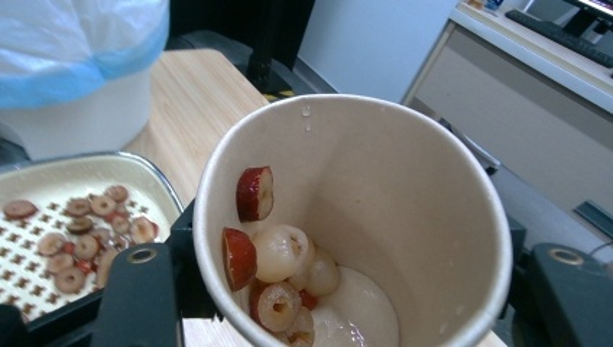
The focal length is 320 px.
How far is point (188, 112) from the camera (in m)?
0.520
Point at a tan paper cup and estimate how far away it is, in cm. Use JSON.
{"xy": [383, 188], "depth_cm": 12.4}
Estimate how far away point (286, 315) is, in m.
0.097
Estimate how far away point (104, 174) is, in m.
0.260
